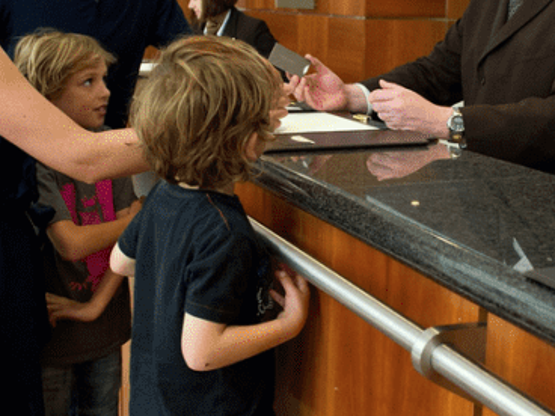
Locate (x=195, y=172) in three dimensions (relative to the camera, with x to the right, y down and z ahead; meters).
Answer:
(-0.12, -0.05, 1.60)

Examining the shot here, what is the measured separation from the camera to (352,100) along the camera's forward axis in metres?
2.65

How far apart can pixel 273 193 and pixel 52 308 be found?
21.9 inches

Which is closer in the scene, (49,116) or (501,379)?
(501,379)

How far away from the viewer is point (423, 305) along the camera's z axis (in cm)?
137

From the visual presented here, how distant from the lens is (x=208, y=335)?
156 cm

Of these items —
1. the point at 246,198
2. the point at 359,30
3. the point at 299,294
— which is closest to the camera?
the point at 299,294

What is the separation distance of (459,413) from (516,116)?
1039mm

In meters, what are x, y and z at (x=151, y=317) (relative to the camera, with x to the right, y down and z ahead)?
(-0.20, 0.17, 1.71)

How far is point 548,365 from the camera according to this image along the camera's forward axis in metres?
1.08

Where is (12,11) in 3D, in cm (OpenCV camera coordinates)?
(-65, -49, 274)

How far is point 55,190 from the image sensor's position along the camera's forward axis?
2.09m

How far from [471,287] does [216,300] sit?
1.65ft

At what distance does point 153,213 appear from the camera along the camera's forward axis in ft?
5.47

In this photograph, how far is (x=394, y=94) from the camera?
2.19 meters

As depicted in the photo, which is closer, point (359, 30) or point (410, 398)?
point (410, 398)

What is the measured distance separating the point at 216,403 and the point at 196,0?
163 inches

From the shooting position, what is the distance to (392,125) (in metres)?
2.26

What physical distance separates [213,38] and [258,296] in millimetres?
423

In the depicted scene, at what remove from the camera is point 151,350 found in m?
1.71

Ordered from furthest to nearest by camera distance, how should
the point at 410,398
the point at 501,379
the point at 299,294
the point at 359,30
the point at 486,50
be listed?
the point at 359,30 > the point at 486,50 > the point at 299,294 > the point at 410,398 > the point at 501,379

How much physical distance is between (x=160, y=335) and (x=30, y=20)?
1373mm

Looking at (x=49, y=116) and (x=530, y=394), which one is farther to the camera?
(x=49, y=116)
